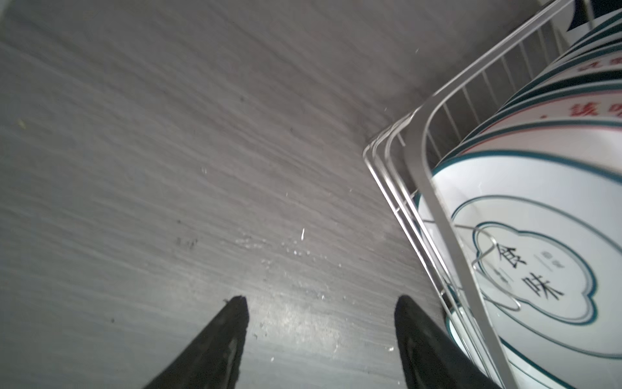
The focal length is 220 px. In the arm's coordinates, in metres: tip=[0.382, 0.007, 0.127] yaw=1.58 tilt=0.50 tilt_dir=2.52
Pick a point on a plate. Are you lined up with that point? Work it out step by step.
Plate: at (545, 201)
Where the gripper would land: (278, 235)
Gap right in the picture ≈ 0.155 m
Gap up in the picture ≈ 0.037 m
Picture right, in the arm's axes = (cos(yaw), sin(yaw)) = (cos(1.58), sin(1.58)) = (-0.009, 1.000)
Picture up, in the arm's axes = (-sin(yaw), cos(yaw)) = (-1.000, -0.009)
Move = gap right × picture right + gap up × picture up = 0.155 × (-0.009, 1.000) + 0.037 × (-1.000, -0.009) = (-0.038, 0.155) m
New position = tip + move = (0.382, 0.007) + (-0.038, 0.155) = (0.344, 0.162) m
Length of the move = √((-0.038)² + 0.155²) = 0.160 m
Lined up (within 0.02 m)? 0.160 ≥ 0.02, so no
